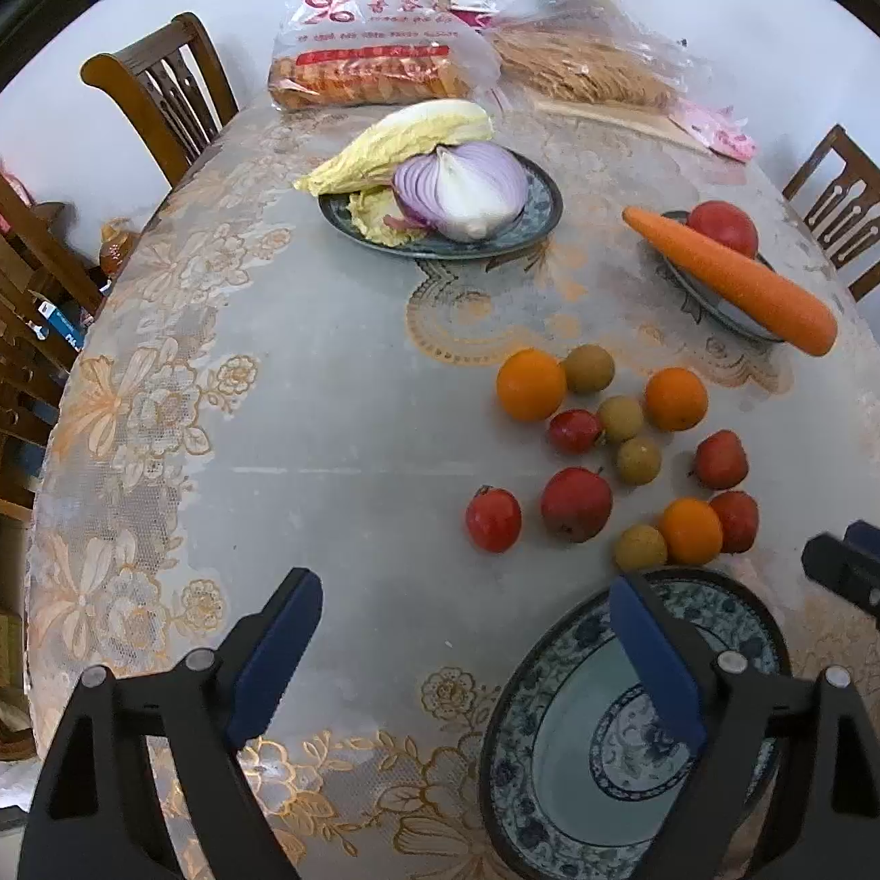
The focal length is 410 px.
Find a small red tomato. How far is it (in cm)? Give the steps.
Location: (493, 514)
Opposite edges: (488, 551), (499, 488)
Size in pixels = √((499 - 488)² + (551 - 488)²) = 64 px
Actual size ≈ 2.7 cm
Depth = focal length · actual size / size in pixels = 410 · 2.7 / 64 = 17.3 cm
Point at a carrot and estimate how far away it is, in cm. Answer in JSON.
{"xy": [778, 304], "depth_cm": 20.8}
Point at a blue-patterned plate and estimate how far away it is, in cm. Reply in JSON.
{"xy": [583, 777], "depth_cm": 14.4}
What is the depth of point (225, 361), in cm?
20.7
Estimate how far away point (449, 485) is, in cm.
19.5
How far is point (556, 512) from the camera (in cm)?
17.2
